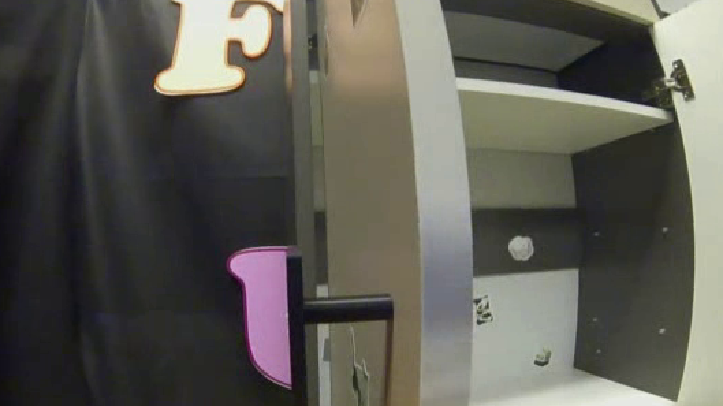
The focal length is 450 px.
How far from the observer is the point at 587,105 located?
1.519 feet

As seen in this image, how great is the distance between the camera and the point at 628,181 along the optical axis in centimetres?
60.3

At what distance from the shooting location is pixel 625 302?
1.978ft

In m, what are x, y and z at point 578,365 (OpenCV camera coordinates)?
(0.426, 0.334, 0.706)

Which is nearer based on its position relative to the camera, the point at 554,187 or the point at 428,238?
the point at 428,238

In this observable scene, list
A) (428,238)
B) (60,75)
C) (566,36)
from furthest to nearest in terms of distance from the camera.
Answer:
(60,75) → (566,36) → (428,238)

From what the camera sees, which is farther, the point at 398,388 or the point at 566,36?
the point at 566,36

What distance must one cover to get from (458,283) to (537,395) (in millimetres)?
636

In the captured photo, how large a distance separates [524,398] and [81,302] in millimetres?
804

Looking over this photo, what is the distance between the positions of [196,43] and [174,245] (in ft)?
1.43

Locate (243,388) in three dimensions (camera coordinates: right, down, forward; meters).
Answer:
(-0.213, 0.394, 0.726)

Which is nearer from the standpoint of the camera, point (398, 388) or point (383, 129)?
point (398, 388)

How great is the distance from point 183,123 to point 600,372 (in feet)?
2.98

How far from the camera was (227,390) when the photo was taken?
2.362 ft

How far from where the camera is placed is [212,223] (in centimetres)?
73.7

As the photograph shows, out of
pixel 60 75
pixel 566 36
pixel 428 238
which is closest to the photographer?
pixel 428 238

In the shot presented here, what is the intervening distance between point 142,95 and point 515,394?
2.947 feet

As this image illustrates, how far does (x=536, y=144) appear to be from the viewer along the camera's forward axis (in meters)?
0.67

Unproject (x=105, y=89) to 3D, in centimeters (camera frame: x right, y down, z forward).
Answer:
(-49.0, -26.8, 72.8)

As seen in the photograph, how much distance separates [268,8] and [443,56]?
75.9 centimetres

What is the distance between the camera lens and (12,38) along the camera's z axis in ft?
1.52

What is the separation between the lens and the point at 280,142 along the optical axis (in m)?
0.77

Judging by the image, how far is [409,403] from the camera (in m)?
0.12
